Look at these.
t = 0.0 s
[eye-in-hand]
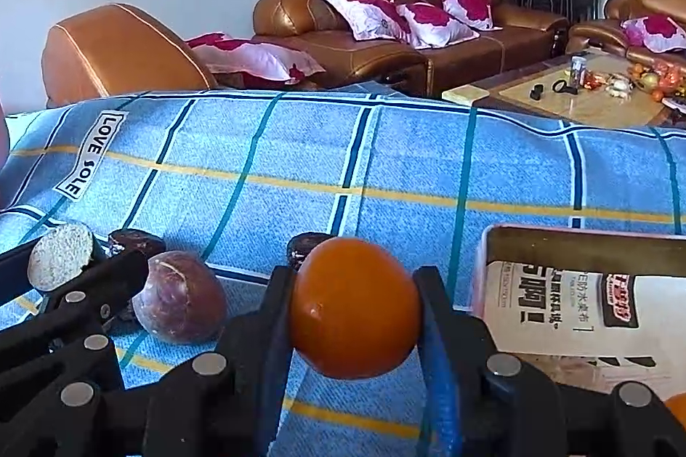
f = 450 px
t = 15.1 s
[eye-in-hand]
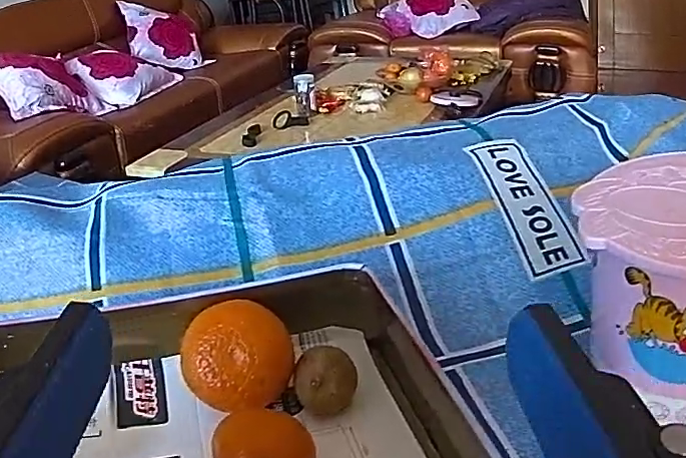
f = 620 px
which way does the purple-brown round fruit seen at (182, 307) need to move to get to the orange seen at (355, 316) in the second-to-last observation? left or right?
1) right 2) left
1)
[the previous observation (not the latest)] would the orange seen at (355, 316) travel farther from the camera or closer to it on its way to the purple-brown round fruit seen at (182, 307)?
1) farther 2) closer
1)
